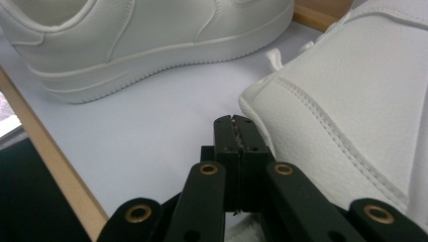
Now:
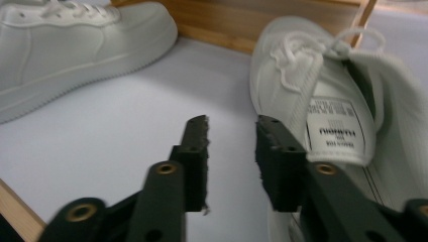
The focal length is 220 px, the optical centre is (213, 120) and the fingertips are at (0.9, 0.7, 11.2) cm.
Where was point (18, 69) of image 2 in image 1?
[111, 42]
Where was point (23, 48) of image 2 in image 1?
[123, 17]
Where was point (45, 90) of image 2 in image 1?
[132, 70]
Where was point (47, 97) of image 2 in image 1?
[132, 79]
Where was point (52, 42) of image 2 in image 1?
[156, 13]
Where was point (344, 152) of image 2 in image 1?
out of view
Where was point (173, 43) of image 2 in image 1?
[285, 28]
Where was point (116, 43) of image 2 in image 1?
[226, 22]
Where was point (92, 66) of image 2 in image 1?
[190, 46]
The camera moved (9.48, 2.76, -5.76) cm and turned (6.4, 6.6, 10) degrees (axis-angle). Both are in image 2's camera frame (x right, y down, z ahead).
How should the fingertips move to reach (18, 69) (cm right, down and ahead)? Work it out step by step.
Match in image 1: (111, 42)
Lens distortion: small
With the camera's turn undone = (111, 42) rotated by (-6.4, -6.6, -10) degrees = (71, 86)
Parallax in x = 71 - 18 = 53 px
Pixels from centre = 71 - 213 = -142 px
Depth = (focal length * move right - pixels from centre * move ahead) / parallax = (220 * 9.48 - (-142) * (-5.76)) / 53 = (2085.6 - 817.92) / 53 = 1267.68 / 53 = 23.9 cm
Right of the camera: about -21.4 cm
Down from the camera: about -5.7 cm
Offset = (right, down, depth) - fingertips = (-21.4, -5.7, 23.9) - (0.9, 0.7, 11.2) = (-22.3, -6.4, 12.7) cm
Would the fingertips close on that exact spot? no
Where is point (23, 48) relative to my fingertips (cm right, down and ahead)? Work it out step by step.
Match in image 1: (123, 17)
Lens distortion: small
With the camera's turn undone = (123, 17) rotated by (-6.4, -6.6, -10) degrees = (81, 60)
Parallax in x = 81 - 23 = 58 px
Pixels from centre = 81 - 213 = -132 px
Depth = (focal length * move right - pixels from centre * move ahead) / parallax = (220 * 9.48 - (-132) * (-5.76)) / 58 = (2085.6 - 760.32) / 58 = 1325.28 / 58 = 22.8 cm
Right of the camera: about -19.8 cm
Down from the camera: about -7.6 cm
Offset = (right, down, depth) - fingertips = (-19.8, -7.6, 22.8) - (0.9, 0.7, 11.2) = (-20.7, -8.3, 11.6) cm
Would the fingertips close on that exact spot? no
